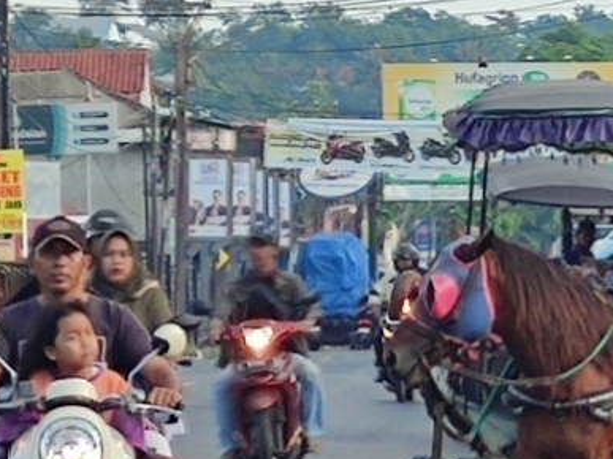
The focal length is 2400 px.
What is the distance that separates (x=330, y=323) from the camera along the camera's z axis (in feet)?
176

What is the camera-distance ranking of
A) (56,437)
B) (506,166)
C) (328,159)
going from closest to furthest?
(56,437), (506,166), (328,159)

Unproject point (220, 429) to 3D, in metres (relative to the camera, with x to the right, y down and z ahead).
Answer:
(-0.55, 1.30, 15.53)

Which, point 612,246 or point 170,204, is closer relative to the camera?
point 612,246

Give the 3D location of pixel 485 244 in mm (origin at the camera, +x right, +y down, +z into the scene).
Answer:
(688, 58, 9259)

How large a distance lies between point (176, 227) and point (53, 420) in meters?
55.0

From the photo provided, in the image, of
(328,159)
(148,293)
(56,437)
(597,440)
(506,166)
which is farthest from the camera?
(328,159)

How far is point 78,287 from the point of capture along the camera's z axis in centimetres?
873

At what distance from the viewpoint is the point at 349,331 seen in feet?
182

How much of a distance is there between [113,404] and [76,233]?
1140 millimetres

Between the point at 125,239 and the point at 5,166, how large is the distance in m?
25.6

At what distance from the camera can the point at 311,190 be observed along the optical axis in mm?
70639

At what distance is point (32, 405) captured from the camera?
804 cm

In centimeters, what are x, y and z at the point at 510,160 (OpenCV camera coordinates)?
(179, -60, 2106)

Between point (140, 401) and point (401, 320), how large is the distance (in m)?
1.34

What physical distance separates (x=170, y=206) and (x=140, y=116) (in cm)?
449

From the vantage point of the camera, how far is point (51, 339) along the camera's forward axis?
856 centimetres

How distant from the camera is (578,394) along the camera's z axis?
9.30 m

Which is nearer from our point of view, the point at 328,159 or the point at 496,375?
the point at 496,375

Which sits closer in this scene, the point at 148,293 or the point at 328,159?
the point at 148,293

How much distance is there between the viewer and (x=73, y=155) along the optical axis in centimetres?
7251

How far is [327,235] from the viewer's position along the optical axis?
52870 mm

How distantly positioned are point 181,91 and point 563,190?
3760 cm
